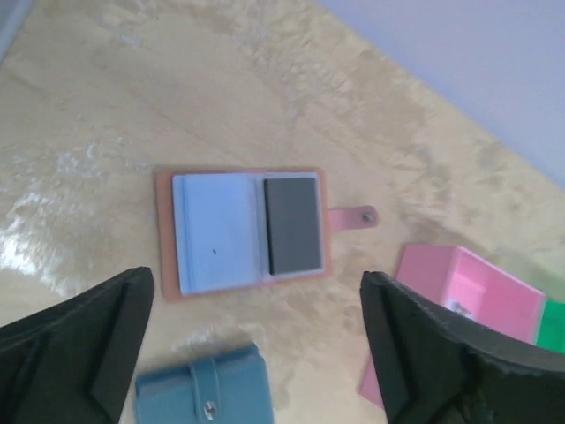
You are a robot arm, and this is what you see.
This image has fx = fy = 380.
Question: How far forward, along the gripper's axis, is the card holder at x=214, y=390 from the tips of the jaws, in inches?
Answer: 0.5 in or so.

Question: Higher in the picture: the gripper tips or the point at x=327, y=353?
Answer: In the picture, the gripper tips appear higher than the point at x=327, y=353.

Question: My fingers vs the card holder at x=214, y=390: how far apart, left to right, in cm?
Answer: 4.0 cm to the left to line up with the card holder at x=214, y=390.

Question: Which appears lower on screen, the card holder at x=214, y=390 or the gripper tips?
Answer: The card holder at x=214, y=390 is lower in the picture.

